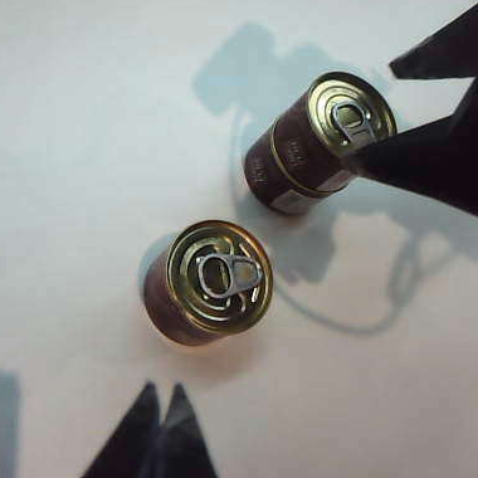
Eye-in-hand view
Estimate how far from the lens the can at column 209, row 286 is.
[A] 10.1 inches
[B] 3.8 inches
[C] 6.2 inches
A
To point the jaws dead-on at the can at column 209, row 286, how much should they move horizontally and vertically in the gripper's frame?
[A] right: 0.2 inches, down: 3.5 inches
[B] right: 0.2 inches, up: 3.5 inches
A
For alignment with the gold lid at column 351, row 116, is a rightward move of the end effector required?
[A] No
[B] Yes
B
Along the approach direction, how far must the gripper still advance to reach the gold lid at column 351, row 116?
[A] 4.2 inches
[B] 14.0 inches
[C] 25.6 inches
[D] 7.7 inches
D
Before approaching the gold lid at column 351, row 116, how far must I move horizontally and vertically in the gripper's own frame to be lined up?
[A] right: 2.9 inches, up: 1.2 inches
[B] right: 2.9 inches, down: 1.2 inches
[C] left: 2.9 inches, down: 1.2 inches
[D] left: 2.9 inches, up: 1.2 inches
B
